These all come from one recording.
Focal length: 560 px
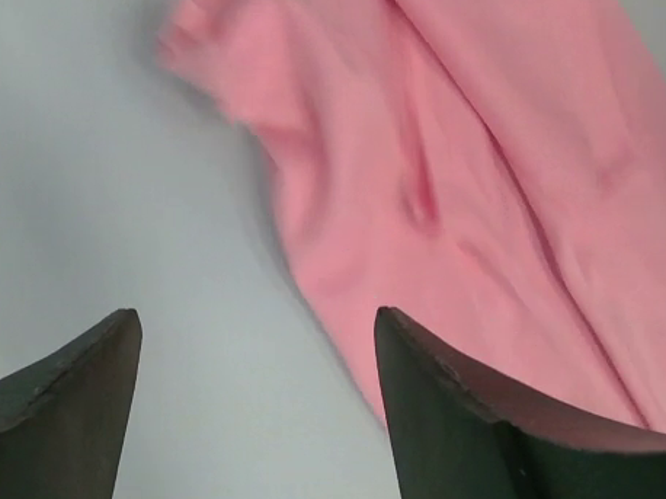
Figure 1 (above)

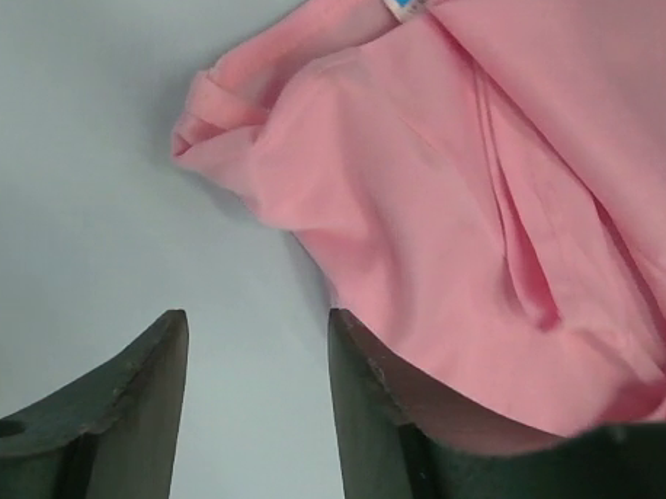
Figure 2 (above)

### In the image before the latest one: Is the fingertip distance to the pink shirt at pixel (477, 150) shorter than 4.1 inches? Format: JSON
{"estimate": false}

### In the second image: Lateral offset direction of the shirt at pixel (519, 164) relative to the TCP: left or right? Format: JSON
{"estimate": "right"}

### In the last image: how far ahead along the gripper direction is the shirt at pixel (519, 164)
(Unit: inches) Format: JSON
{"estimate_in": 4}

